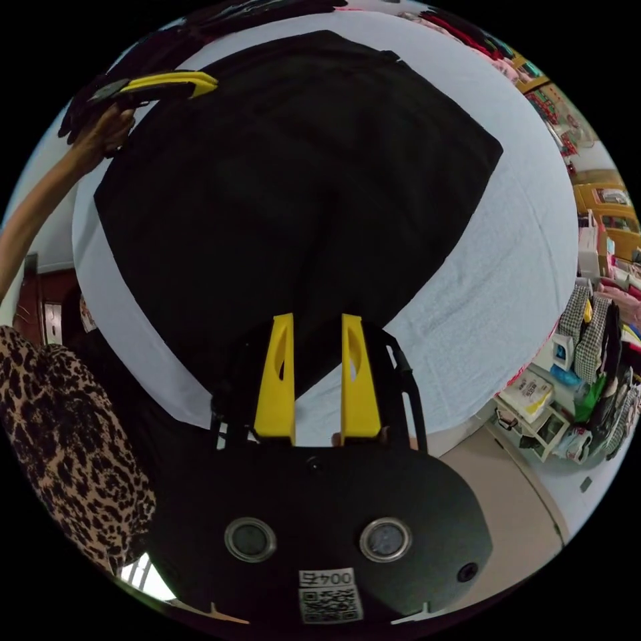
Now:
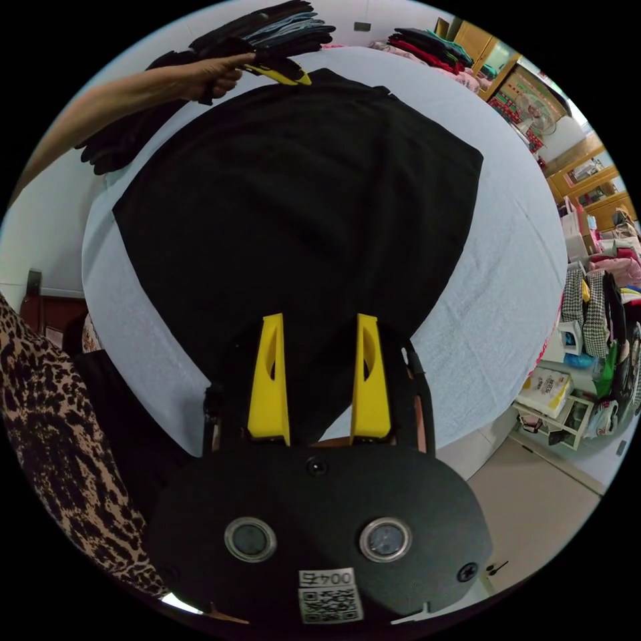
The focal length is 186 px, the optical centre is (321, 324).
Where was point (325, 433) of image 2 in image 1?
hidden
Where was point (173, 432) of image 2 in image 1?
[162, 402]
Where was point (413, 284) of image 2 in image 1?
[376, 296]
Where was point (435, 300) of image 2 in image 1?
[398, 313]
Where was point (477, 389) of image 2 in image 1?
[430, 398]
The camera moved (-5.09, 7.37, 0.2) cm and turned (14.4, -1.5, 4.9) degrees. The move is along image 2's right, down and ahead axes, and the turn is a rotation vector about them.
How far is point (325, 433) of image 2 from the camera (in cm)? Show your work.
In image 1: hidden, so can't triangulate
Estimated depth ~ 26.7 cm
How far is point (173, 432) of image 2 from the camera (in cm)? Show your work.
In image 1: (162, 402)
Lens distortion: too large to triangulate
Estimated depth ~ 27.8 cm
